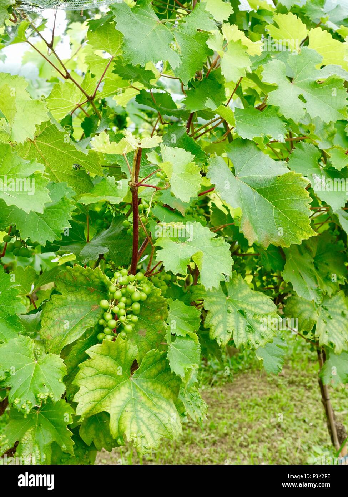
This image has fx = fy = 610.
Tip to tip, the bunch of unripe grapes at (123, 304) measures about 8.6 cm.
distance from the reddish vine stem at (135, 208) to the bunch of unripe grapes at (123, 304) is roughly 11.3 cm
The large grape leaf at (129, 393) has a depth from the camera of 70.2 cm.
The estimated width of the large grape leaf at (129, 393) is 14.1 cm.
In this image, the depth of the bunch of unripe grapes at (123, 304) is roughly 71.1 cm.
